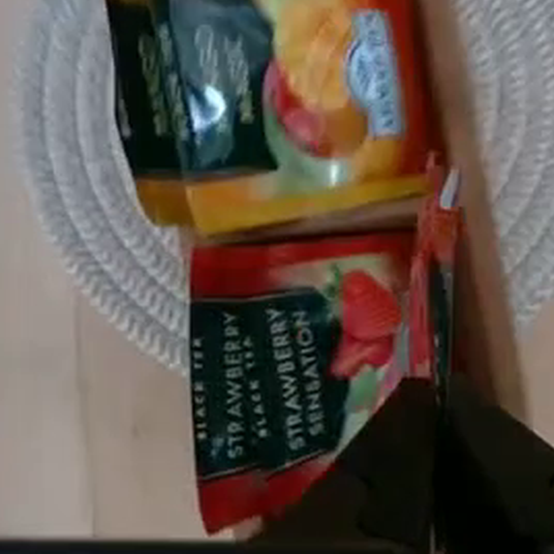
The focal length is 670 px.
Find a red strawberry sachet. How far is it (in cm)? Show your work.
Pixel: (296, 304)
Endpoints: (191, 382), (383, 382)
Span in the image = 383 - 191 = 192 px
Real span: about 5.0 cm
Distance from the camera = focal length * real span / span in the image = 670 * 5.0 / 192 = 17.4 cm
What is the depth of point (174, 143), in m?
0.154
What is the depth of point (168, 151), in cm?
15.4
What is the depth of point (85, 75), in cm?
22.0
